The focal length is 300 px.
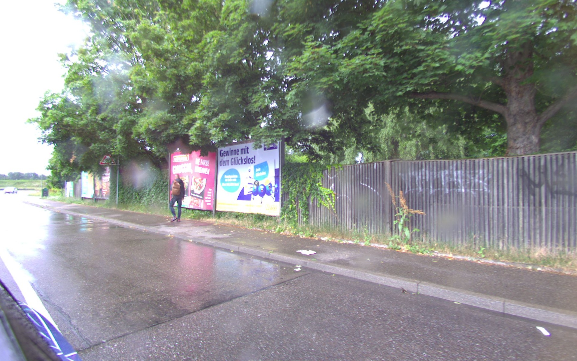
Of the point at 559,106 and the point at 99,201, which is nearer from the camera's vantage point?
the point at 559,106

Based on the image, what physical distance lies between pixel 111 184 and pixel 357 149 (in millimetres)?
16897

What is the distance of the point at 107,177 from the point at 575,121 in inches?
940

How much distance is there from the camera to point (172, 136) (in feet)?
31.9

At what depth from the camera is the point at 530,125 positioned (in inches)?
249

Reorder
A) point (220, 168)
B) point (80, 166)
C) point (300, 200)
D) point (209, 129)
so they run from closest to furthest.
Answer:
1. point (209, 129)
2. point (300, 200)
3. point (220, 168)
4. point (80, 166)

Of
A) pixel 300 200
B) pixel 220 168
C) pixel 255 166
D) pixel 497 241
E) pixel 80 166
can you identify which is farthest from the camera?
pixel 80 166

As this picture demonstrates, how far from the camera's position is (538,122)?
628 centimetres

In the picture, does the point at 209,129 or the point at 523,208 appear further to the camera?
the point at 209,129

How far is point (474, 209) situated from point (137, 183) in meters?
16.8

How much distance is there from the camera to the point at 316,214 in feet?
29.0

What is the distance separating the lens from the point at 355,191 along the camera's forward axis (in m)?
7.97

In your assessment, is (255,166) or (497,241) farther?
(255,166)

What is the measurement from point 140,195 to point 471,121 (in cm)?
1598

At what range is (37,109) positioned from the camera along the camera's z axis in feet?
49.7

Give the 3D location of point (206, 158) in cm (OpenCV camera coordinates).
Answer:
(-292, -78, 1124)

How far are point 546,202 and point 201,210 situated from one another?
437 inches

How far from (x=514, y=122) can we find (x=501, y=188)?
1655 mm

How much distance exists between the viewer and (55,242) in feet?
26.3

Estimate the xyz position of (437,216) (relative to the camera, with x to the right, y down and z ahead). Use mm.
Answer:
(3401, 802, 6667)

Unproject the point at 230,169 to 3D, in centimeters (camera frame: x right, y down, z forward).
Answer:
(-210, -37, 1163)

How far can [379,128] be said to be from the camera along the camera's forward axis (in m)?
9.06

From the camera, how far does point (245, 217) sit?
1068cm
